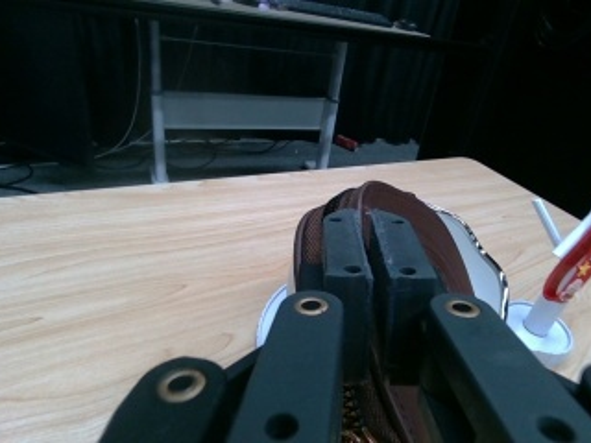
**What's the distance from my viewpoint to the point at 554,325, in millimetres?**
322 mm.

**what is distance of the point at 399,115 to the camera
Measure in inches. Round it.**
92 in.

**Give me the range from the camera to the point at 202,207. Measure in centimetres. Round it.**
43 cm.

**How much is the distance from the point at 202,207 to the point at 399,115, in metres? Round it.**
2.13 m.

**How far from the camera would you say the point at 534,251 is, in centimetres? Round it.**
44 cm.

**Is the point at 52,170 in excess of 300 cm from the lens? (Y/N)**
N.

